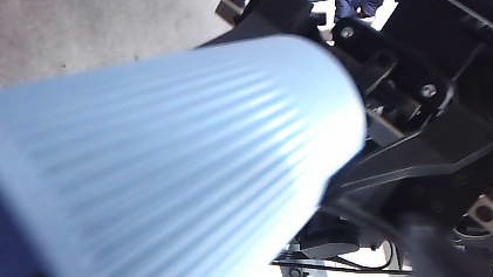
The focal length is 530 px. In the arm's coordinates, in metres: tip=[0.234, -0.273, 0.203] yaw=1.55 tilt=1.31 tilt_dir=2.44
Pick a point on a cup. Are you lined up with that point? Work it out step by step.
Cup: pixel (157, 196)
Where the gripper would land if lowered straight down: (268, 233)
Error right in the image ~ -0.033 m
Error up in the image ~ 0.000 m
Image right, in the arm's axes = (cos(yaw), sin(yaw)) = (cos(1.55), sin(1.55)) = (0.021, 1.000)
Image up, in the arm's axes = (-sin(yaw), cos(yaw)) = (-1.000, 0.021)
Move = error right * image right + error up * image up = -0.033 * (0.021, 1.000) + 0.000 * (-1.000, 0.021) = (-0.001, -0.033) m
New position = tip + move = (0.234, -0.273) + (-0.001, -0.033) = (0.233, -0.306) m
Distance to move = sqrt((-0.001)**2 + (-0.033)**2) = 0.033 m
Lined up (within 0.02 m)? 0.033 >= 0.02, so no
